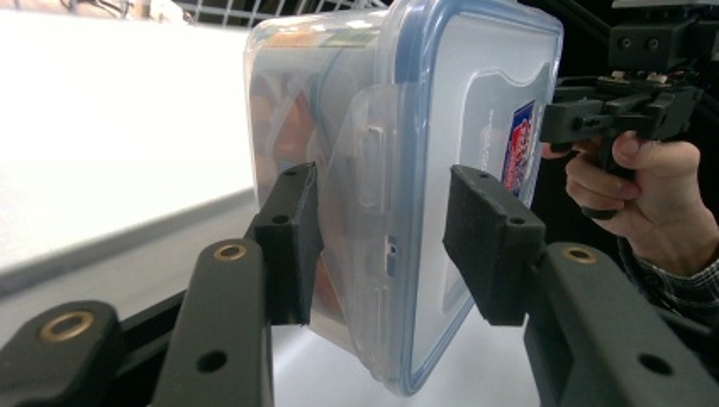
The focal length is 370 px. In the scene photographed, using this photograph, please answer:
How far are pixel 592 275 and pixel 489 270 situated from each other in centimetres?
2.3

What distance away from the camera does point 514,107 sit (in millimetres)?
200

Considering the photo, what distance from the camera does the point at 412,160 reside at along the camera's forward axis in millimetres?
110

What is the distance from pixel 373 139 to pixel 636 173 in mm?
251

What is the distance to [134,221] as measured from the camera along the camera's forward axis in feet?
1.14

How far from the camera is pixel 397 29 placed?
0.326 ft

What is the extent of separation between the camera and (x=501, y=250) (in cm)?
8.2

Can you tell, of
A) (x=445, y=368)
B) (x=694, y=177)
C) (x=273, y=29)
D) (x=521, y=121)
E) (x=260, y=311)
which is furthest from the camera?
(x=445, y=368)

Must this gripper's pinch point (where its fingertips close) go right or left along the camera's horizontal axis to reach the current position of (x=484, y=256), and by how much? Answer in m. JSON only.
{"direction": "right", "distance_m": 0.021}

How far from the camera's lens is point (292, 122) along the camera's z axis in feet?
0.49

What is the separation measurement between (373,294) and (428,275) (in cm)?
2.6

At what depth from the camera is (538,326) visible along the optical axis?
77 millimetres

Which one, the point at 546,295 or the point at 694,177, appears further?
the point at 694,177

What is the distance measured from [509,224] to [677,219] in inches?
11.07

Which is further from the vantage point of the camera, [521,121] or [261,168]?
[521,121]

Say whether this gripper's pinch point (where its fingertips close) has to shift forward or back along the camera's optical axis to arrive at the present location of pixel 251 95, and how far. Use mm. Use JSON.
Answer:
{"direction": "forward", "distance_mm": 52}

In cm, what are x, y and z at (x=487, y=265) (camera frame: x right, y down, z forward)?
(3.1, 1.5, 8.8)

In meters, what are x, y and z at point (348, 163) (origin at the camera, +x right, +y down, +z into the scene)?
(-0.004, -0.014, 0.127)

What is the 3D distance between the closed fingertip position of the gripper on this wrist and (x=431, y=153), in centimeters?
2.6

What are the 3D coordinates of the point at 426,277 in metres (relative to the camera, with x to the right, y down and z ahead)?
(0.027, 0.030, 0.151)

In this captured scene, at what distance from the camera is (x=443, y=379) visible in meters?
0.41

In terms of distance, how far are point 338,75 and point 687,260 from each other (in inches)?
13.03

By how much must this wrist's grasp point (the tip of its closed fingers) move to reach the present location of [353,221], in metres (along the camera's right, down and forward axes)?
(-0.012, 0.004, 0.022)

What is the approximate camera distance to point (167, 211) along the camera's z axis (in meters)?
0.37

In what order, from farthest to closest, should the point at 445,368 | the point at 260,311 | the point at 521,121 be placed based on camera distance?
the point at 445,368 > the point at 521,121 > the point at 260,311

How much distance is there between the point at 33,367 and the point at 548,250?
0.09 meters

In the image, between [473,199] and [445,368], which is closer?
[473,199]
